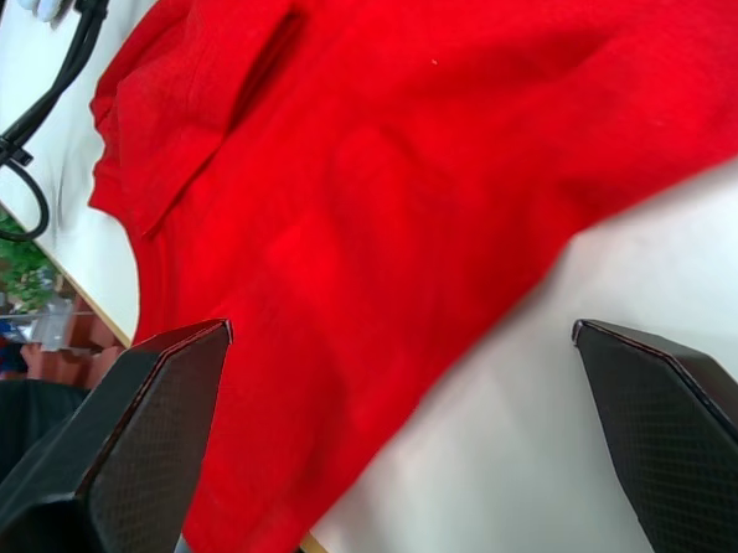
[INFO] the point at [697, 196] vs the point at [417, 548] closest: the point at [697, 196]
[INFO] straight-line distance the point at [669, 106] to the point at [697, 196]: 18 mm
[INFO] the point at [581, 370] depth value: 100 mm
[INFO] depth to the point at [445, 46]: 123 mm
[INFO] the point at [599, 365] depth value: 87 mm
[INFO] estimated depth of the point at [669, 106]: 88 mm
